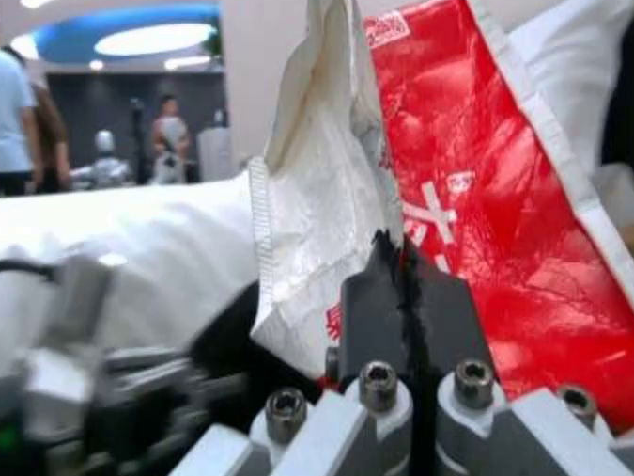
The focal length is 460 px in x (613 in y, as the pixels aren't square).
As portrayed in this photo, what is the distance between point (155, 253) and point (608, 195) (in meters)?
0.957

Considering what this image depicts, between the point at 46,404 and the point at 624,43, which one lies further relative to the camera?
the point at 624,43

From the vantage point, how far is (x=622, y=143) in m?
1.038

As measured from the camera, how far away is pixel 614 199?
98.6 cm

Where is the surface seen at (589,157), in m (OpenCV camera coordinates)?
(0.575, -0.128, 0.921)

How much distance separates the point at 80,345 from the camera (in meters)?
0.278

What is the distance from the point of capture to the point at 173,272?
56.8 cm

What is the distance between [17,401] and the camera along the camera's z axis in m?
0.257

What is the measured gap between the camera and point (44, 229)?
529 millimetres

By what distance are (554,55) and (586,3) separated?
11.9 centimetres

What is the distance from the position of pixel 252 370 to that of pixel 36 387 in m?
0.125

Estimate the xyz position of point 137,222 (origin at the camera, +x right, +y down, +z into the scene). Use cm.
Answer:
(-21.5, -1.3, 57.3)

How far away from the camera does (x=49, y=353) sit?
271 millimetres

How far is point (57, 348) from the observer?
0.273 metres

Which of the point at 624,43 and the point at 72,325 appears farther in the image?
the point at 624,43

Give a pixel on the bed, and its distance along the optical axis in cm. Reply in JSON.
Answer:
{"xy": [91, 231], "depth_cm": 54.4}

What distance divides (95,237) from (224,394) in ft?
1.058
